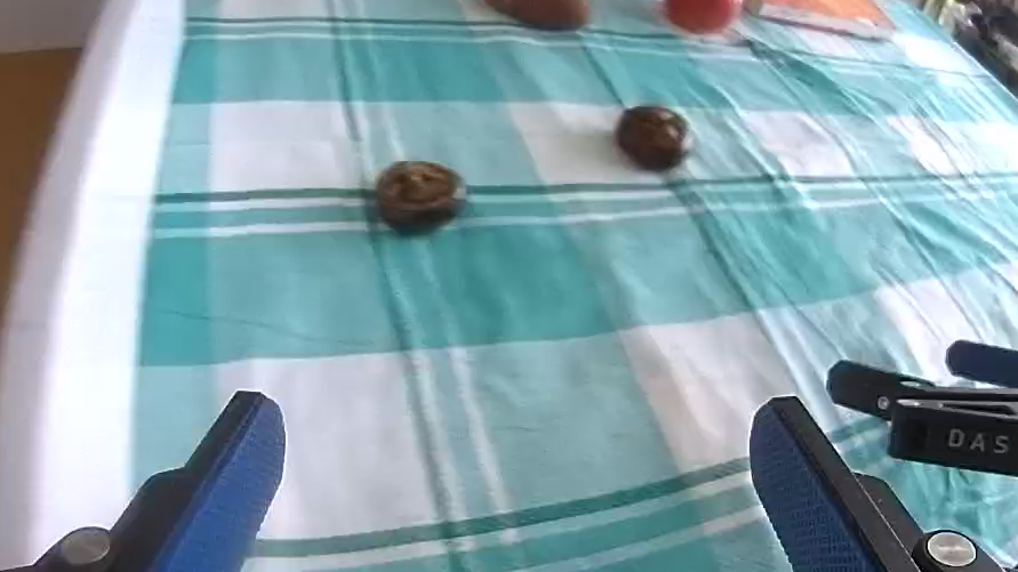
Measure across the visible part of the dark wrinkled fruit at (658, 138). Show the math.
Real size ≈ 4.4 cm
Endpoints: (616, 138), (690, 138)
Size in the image = 690 - 616 = 74 px
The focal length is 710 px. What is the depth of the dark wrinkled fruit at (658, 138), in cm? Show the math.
Distance from the camera = focal length · real size / size in the image = 710 · 4.4 / 74 = 42.2 cm
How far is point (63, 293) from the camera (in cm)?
15.2
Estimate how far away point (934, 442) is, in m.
0.189
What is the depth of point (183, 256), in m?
0.289
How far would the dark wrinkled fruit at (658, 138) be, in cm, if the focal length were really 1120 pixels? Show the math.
Distance from the camera = focal length · real size / size in the image = 1120 · 4.4 / 74 = 66.6 cm
